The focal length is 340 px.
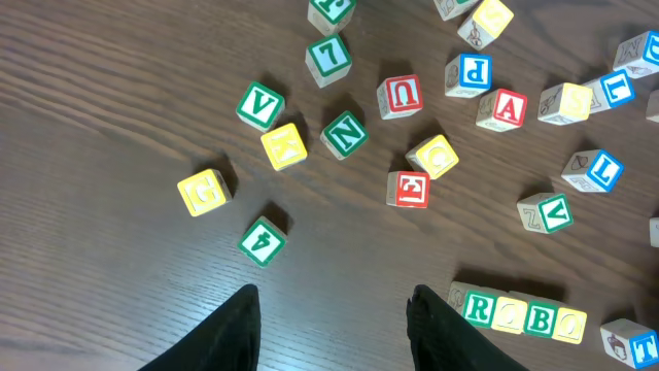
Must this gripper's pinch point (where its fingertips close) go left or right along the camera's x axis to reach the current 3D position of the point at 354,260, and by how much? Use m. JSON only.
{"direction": "right", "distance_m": 0.022}

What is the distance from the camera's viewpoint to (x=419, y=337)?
0.242 ft

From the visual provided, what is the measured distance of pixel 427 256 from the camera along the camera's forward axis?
32.1 centimetres

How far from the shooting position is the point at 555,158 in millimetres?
337

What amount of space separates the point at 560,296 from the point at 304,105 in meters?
0.319

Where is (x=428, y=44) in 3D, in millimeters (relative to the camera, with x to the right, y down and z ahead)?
(94, -136, 322)

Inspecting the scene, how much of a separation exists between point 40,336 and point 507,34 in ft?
1.666

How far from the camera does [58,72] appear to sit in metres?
0.283

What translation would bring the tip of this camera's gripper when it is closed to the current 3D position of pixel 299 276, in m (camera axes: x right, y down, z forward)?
(-0.029, 0.049, 0.211)

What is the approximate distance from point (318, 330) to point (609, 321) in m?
0.302

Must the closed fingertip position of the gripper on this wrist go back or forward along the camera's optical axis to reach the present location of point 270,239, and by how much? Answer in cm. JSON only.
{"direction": "forward", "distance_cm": 17.8}

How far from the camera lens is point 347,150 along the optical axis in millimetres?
281

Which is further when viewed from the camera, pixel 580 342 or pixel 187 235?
pixel 580 342

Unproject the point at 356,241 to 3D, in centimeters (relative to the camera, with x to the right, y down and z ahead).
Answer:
(2.3, 5.2, 31.2)

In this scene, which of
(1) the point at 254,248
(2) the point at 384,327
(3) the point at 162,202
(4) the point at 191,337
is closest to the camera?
(4) the point at 191,337

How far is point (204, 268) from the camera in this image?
0.296 m

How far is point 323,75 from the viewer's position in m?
0.280

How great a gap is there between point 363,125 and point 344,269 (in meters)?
0.136

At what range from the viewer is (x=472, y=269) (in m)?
0.326

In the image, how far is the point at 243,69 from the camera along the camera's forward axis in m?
0.301

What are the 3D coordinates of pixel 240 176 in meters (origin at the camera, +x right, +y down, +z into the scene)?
(-0.082, -0.008, 0.300)

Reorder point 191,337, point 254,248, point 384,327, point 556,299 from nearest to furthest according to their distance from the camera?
point 191,337
point 254,248
point 384,327
point 556,299

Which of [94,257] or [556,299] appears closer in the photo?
[94,257]

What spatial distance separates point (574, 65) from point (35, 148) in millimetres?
512

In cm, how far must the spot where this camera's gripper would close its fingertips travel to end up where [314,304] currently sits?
22.6

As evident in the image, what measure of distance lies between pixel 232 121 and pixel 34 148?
0.166 meters

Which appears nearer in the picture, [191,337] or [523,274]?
[191,337]
